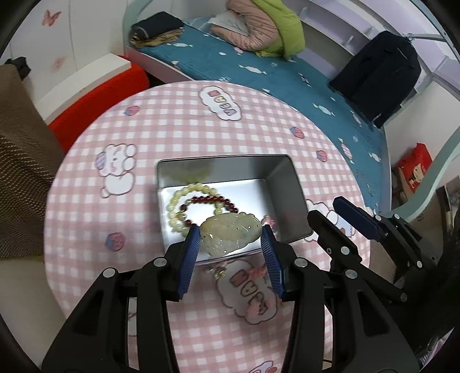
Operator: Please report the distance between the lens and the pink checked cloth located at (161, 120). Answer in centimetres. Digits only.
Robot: 24.3
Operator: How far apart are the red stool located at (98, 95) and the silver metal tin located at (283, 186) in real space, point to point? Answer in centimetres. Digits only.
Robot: 102.2
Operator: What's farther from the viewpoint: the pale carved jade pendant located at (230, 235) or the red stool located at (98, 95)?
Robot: red stool
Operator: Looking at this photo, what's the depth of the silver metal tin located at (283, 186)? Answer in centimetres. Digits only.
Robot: 21.0
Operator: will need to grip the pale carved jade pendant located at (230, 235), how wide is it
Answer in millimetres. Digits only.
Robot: 26
